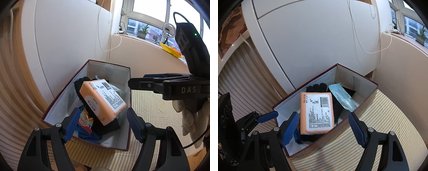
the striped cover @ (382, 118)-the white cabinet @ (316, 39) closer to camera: striped cover
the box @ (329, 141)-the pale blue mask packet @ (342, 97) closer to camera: box
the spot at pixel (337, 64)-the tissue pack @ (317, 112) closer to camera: tissue pack @ (317, 112)
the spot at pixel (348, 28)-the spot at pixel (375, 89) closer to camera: spot at pixel (375, 89)
